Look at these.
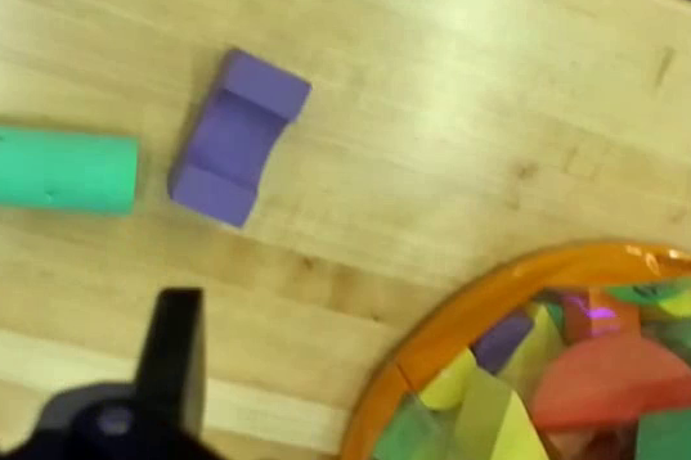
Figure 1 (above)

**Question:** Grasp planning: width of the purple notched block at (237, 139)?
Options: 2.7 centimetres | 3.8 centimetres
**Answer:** 3.8 centimetres

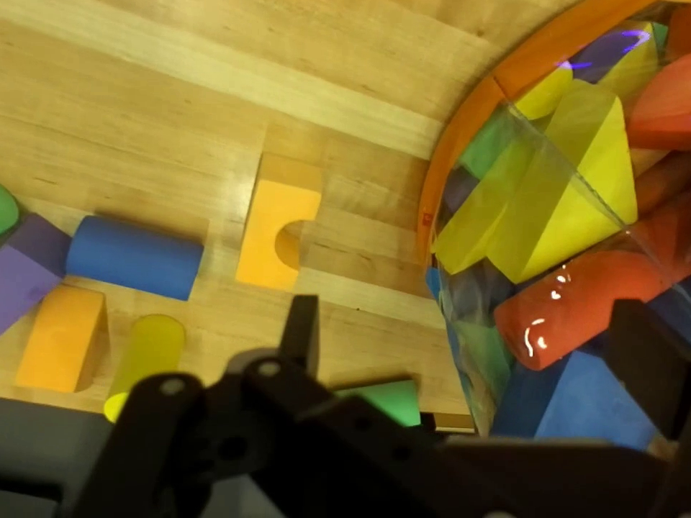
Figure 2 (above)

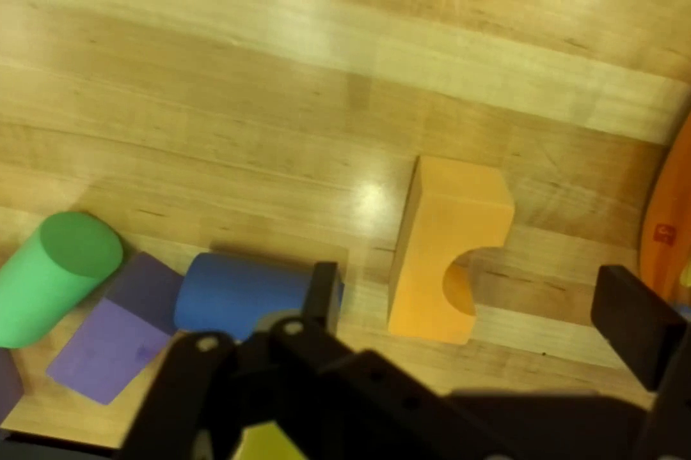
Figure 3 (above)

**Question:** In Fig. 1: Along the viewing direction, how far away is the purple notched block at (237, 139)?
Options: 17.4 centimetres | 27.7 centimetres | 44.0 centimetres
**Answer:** 44.0 centimetres

